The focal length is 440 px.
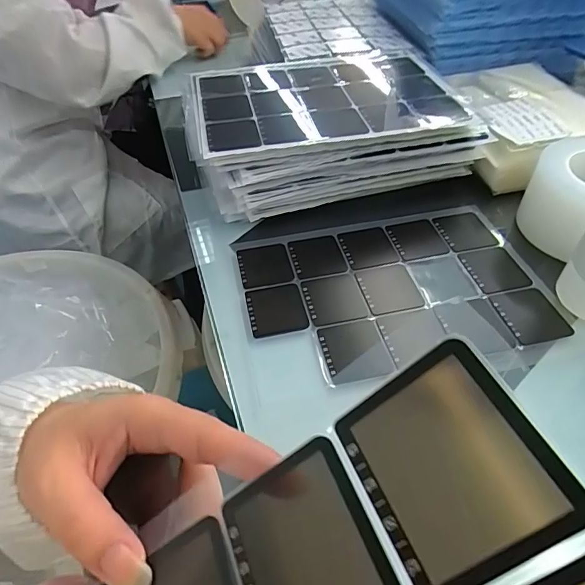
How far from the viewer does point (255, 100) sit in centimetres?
48.0

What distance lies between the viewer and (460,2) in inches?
21.48

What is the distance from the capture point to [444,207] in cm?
48.9

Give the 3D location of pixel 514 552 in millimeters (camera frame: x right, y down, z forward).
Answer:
(53, 63, 106)

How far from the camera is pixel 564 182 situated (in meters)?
0.413

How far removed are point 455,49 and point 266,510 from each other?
0.643m

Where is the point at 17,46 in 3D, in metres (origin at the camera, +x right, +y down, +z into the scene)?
(-0.392, -0.351, 0.629)

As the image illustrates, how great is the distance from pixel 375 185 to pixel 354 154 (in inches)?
2.26

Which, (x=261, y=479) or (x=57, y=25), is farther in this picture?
(x=57, y=25)

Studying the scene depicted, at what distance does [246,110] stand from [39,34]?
1.335 feet

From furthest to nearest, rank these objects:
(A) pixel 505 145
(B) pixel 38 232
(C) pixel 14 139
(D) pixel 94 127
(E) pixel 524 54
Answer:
(D) pixel 94 127, (B) pixel 38 232, (C) pixel 14 139, (E) pixel 524 54, (A) pixel 505 145

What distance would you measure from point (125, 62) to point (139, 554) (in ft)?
2.367

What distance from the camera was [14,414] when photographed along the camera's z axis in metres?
0.213

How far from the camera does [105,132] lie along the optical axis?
3.310 feet

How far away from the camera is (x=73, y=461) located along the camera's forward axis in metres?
0.189

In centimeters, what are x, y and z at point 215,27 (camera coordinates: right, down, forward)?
(-13.3, -45.8, 76.3)

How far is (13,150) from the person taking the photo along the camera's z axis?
2.483 ft

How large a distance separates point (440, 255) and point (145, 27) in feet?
1.975

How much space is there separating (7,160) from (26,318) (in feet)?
1.049

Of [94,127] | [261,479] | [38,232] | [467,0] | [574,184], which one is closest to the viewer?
[261,479]

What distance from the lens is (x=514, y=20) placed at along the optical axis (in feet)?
1.881

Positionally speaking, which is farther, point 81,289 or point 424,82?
point 81,289

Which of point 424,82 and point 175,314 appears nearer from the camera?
point 424,82
